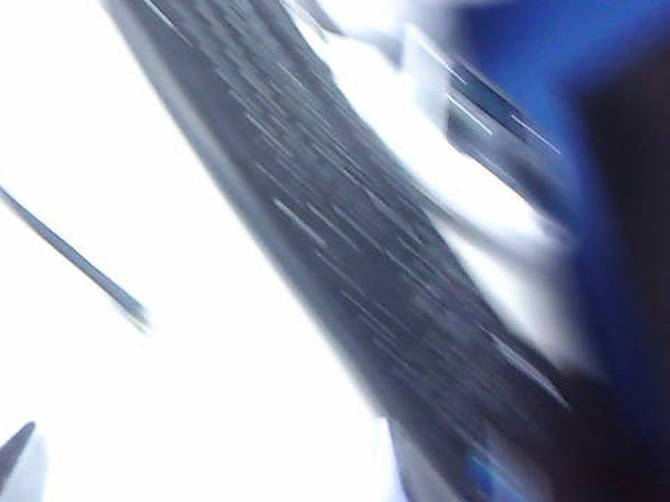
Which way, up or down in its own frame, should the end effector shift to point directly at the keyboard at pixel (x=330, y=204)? down
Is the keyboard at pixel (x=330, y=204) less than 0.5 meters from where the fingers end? yep
